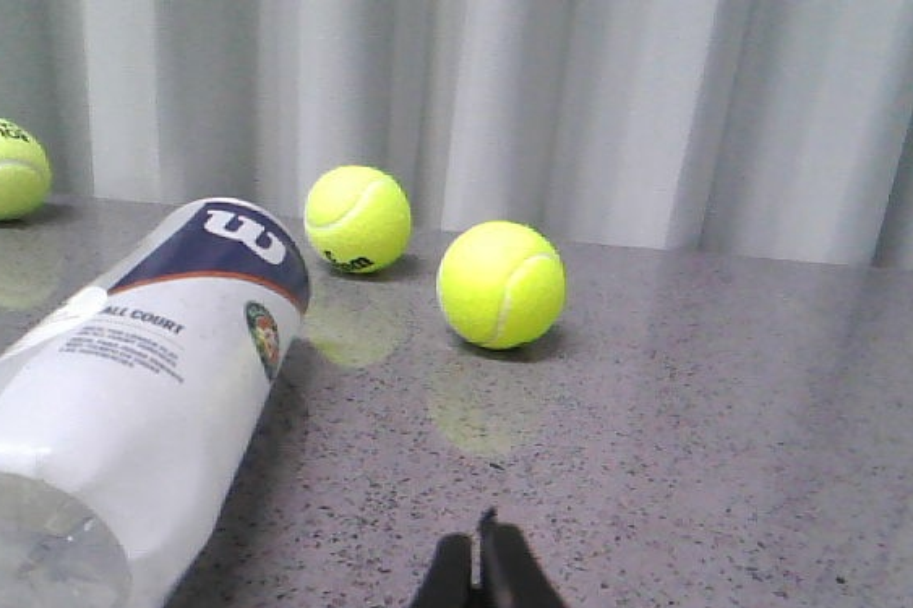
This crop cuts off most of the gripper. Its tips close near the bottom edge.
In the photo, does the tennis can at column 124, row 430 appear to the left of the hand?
Yes
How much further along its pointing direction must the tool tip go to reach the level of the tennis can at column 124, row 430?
~3.2 in
